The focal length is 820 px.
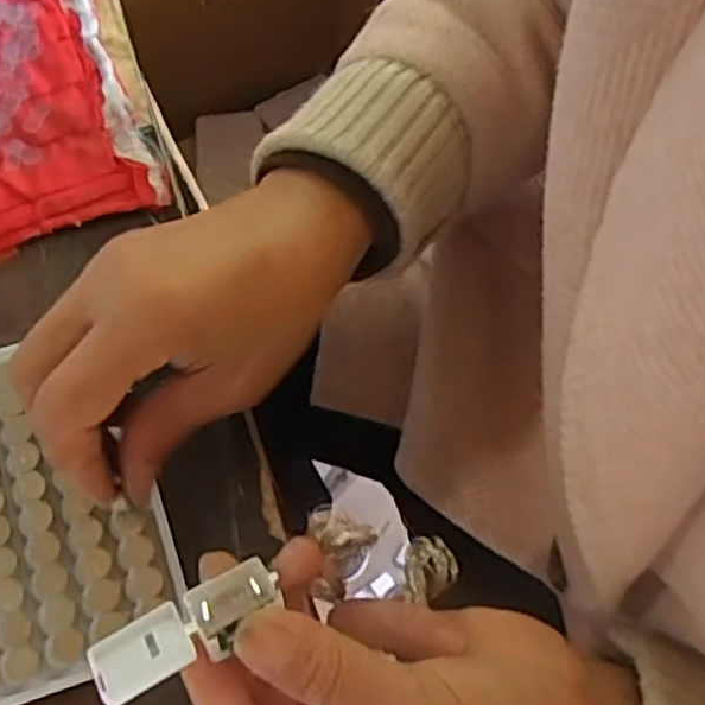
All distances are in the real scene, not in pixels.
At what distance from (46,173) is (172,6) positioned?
0.59 m

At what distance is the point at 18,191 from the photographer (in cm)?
35.0

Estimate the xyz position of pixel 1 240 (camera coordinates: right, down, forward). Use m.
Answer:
(-0.155, -0.050, 0.344)

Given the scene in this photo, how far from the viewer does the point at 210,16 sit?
0.90m

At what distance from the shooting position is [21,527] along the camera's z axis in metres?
0.30

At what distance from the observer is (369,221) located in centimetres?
29.6

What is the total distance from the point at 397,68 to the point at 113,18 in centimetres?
17.5

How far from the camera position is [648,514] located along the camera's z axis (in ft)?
0.81

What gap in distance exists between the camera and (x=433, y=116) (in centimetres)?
30.3

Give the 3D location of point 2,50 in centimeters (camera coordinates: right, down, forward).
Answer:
(-17.1, -14.8, 37.4)

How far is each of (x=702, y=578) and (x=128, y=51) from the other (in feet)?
1.08

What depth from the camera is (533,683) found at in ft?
0.82

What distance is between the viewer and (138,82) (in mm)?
379

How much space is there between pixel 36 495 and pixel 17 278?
0.333 ft

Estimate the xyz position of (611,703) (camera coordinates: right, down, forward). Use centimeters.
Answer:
(7.5, 10.3, 26.1)

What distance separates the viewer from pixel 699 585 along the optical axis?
0.832ft
